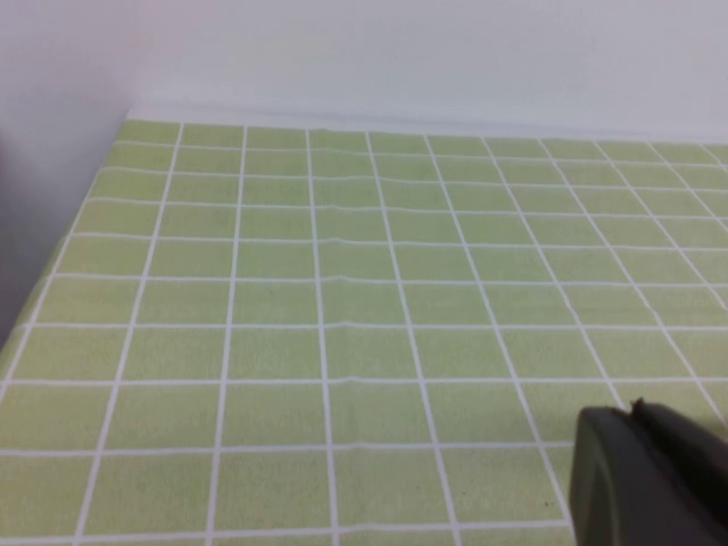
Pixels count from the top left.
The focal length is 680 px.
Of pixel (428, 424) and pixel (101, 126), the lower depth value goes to pixel (428, 424).
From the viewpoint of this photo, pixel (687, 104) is 28.3 inches away.
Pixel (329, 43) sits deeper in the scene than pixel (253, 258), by 6.7 inches.
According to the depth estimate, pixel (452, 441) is 14.1 inches from the camera.
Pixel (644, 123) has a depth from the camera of 28.6 inches.
